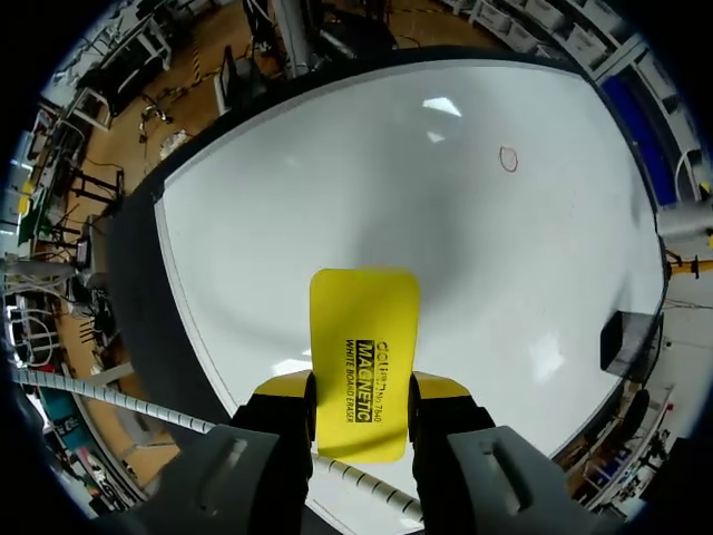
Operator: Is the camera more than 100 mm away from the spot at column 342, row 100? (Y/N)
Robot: Y
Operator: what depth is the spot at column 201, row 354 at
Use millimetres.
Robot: 187 mm
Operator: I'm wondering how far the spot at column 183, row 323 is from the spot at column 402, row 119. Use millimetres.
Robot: 304 mm
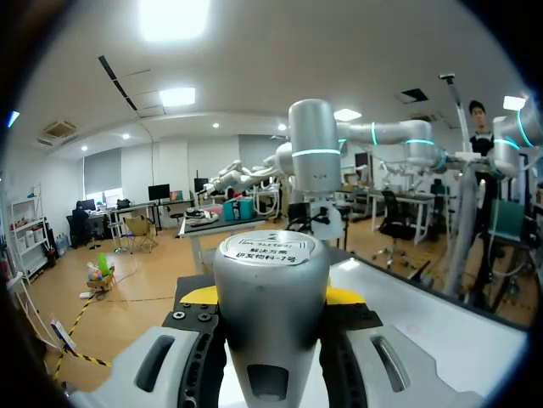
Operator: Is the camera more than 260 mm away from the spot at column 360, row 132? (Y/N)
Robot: Y
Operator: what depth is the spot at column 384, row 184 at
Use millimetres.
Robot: 3122 mm
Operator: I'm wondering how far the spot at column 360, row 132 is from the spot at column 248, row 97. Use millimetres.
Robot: 2930 mm
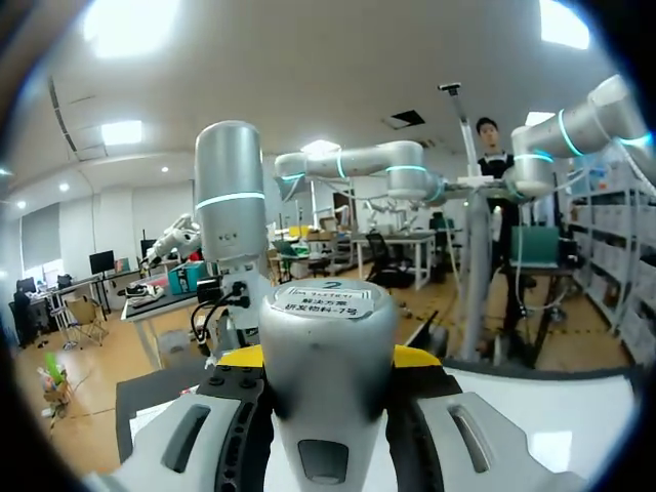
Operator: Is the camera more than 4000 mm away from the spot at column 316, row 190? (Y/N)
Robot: Y
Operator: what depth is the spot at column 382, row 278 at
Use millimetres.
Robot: 2265 mm
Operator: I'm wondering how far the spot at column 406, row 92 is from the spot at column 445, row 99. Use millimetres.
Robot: 596 mm
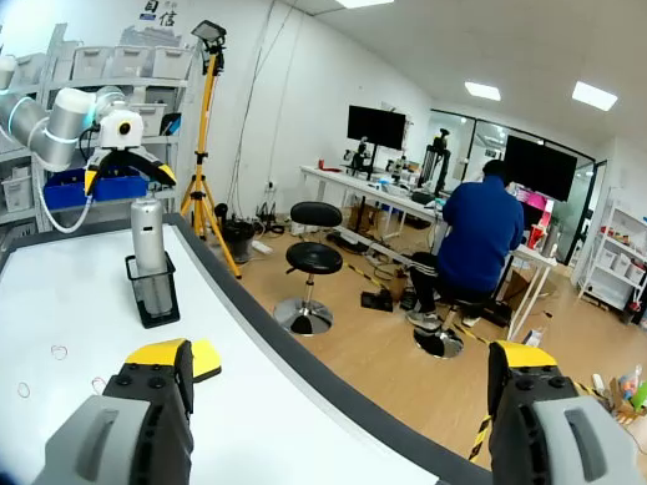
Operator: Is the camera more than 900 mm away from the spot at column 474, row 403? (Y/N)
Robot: Y
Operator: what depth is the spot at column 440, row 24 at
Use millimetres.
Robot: 1891 mm
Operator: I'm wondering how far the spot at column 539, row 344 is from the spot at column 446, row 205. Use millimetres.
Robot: 1536 mm
